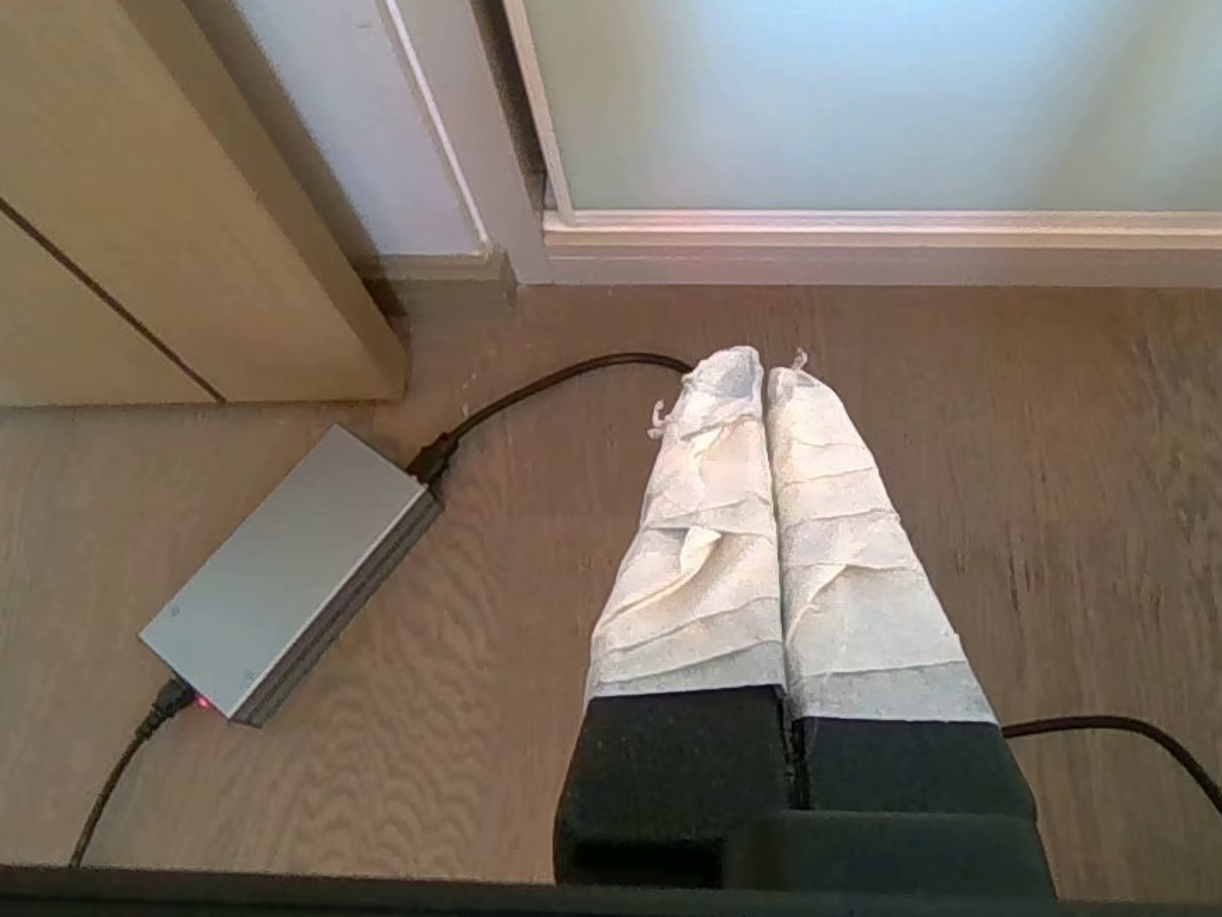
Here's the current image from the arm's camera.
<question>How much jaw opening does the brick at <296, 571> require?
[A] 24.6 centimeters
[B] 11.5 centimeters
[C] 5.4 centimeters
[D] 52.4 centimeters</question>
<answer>B</answer>
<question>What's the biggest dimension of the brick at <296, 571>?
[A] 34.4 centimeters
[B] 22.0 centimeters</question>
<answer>B</answer>
